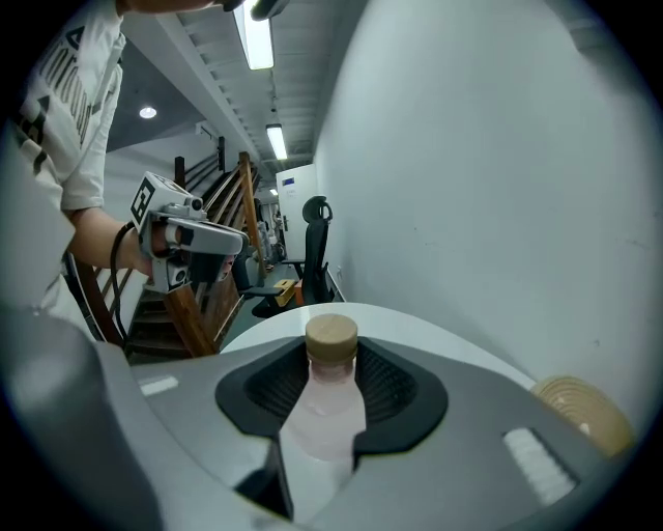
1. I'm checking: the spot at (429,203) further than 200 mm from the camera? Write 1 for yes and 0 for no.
1
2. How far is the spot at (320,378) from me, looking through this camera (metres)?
0.090 m
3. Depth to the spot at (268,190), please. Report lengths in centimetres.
396.7 cm
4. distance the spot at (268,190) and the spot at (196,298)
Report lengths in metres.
3.841 m
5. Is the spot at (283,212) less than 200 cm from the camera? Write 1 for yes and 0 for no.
0
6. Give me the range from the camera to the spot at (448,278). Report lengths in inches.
14.6 in
